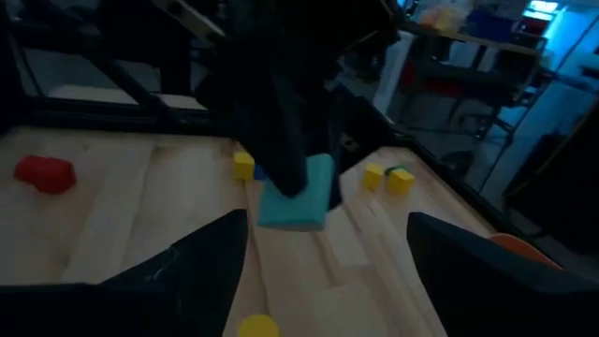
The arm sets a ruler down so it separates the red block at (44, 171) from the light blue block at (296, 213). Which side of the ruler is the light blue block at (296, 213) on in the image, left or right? Right
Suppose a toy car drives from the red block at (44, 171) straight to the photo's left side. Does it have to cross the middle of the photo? No
